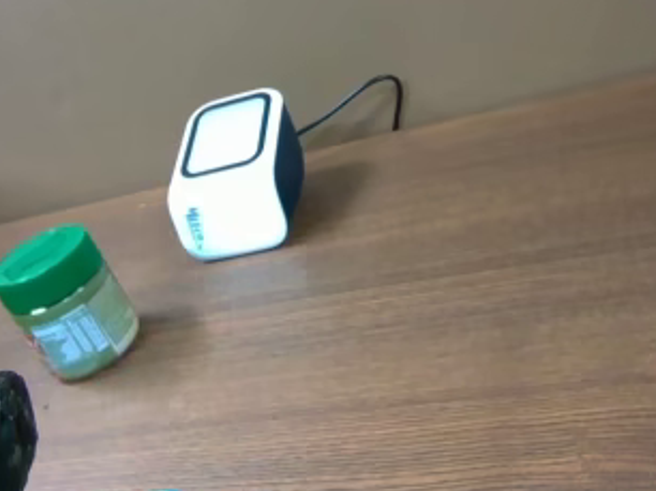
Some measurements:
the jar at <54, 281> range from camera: 43 cm
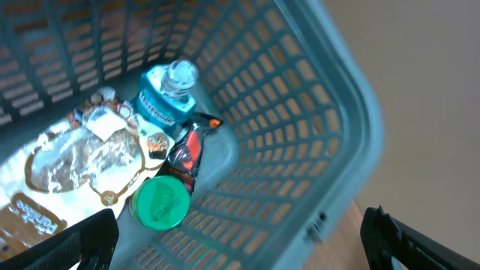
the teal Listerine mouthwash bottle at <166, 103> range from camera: 29 cm
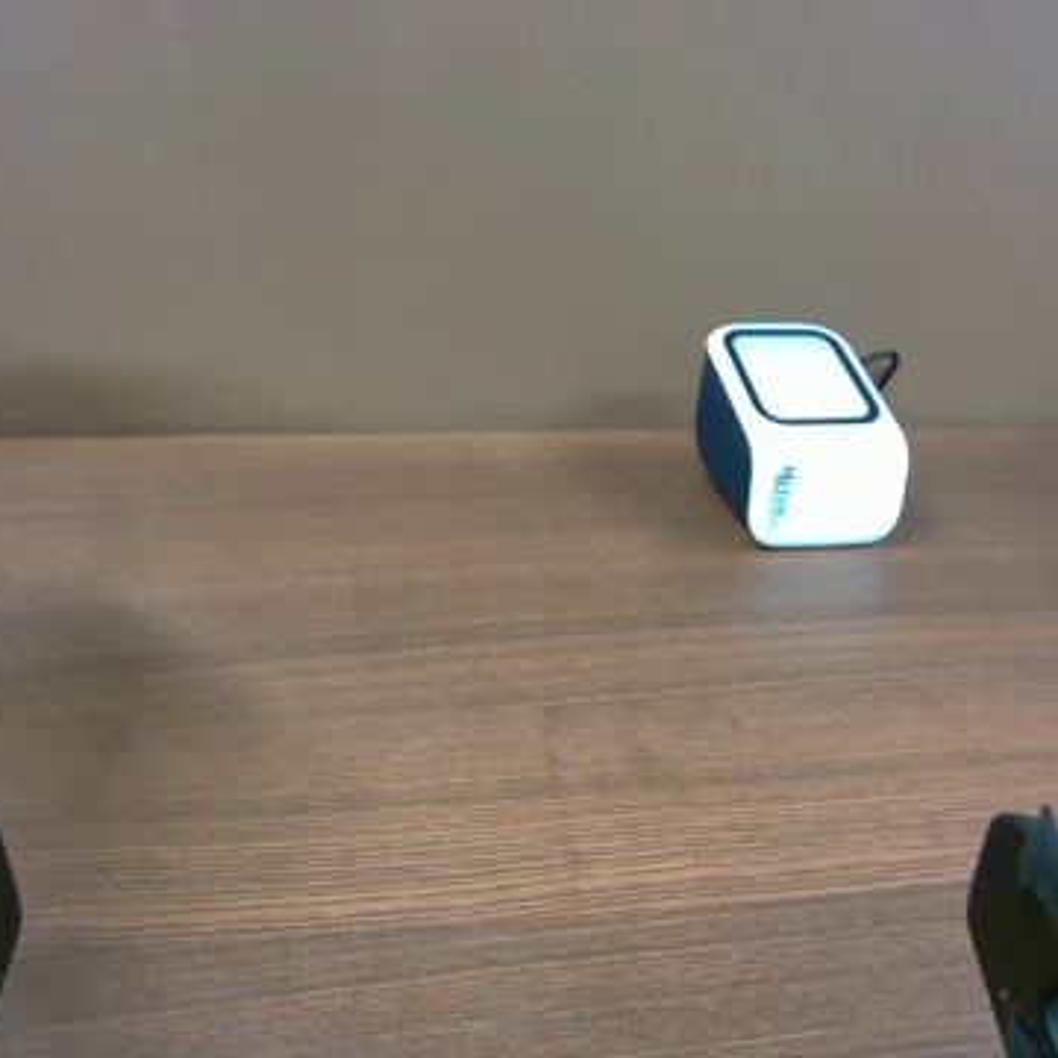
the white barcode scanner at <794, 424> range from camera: 50 cm
